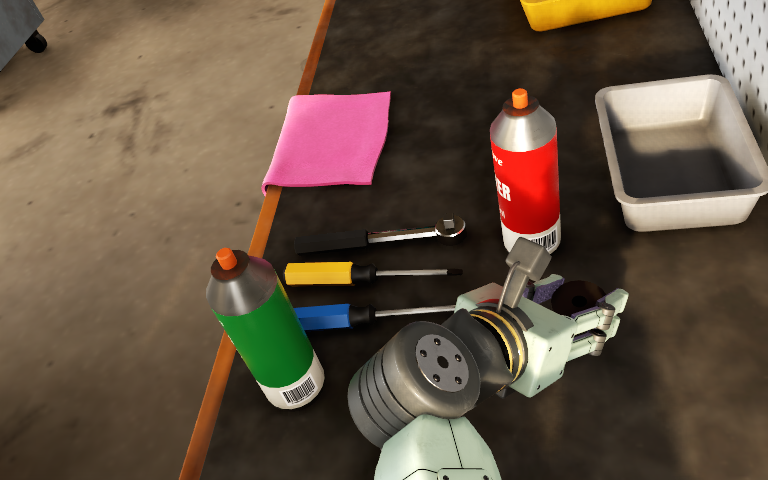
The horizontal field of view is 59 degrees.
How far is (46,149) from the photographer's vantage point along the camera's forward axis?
2846 mm

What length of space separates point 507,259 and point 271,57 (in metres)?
2.661

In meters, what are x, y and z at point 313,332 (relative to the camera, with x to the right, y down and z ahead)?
(-0.078, 0.102, 0.753)

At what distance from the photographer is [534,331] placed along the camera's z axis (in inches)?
20.16

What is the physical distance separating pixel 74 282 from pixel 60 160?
0.771 meters

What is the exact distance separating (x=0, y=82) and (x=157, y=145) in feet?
4.264

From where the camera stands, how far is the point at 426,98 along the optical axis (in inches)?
40.09

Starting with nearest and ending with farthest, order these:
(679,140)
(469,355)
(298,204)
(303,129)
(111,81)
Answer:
1. (469,355)
2. (679,140)
3. (298,204)
4. (303,129)
5. (111,81)

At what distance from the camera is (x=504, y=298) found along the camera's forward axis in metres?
0.527

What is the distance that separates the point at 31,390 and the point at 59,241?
634mm

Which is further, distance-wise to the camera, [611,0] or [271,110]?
[271,110]

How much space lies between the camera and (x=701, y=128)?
84.2cm

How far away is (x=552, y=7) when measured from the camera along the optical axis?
103.9 cm

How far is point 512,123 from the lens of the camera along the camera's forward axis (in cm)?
64.0

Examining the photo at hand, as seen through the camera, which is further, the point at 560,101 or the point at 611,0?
the point at 611,0

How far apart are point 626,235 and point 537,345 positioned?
30.4 centimetres

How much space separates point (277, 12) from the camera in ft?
10.767

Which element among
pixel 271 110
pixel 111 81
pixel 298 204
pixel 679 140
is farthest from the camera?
pixel 111 81

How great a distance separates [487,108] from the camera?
0.969 metres

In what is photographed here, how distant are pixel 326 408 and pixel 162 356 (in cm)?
137.0

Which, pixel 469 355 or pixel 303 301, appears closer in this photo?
pixel 469 355

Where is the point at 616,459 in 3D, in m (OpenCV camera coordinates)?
(0.199, 0.188, 0.586)

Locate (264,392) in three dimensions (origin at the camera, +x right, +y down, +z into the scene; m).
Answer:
(-0.118, 0.151, 0.679)
